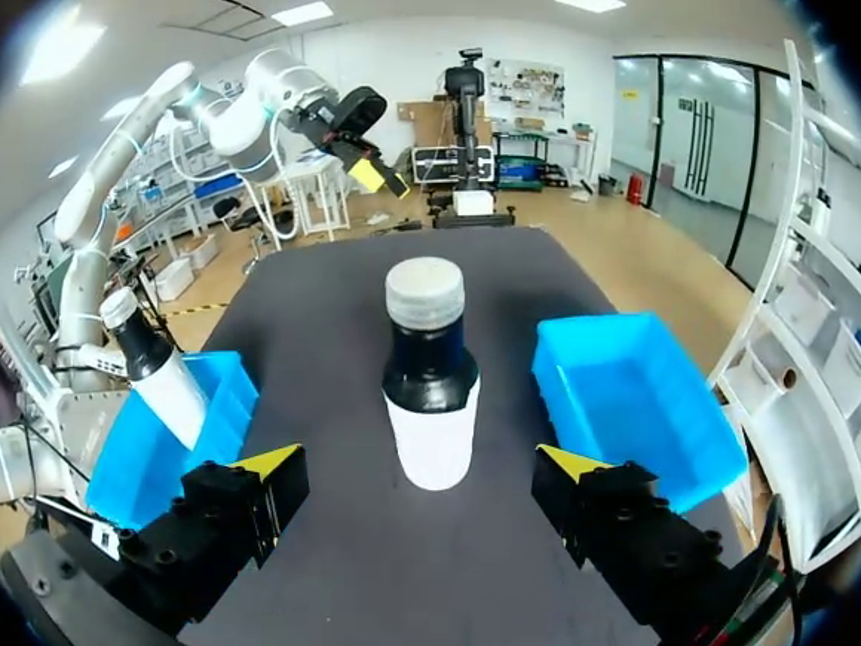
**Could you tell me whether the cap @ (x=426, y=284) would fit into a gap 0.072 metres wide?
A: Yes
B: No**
A

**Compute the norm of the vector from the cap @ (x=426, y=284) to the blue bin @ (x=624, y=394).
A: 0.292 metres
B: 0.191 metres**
A

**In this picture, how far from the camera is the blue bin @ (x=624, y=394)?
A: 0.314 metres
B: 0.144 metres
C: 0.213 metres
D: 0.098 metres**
A

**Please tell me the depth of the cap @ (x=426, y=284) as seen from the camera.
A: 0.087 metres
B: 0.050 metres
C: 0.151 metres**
C

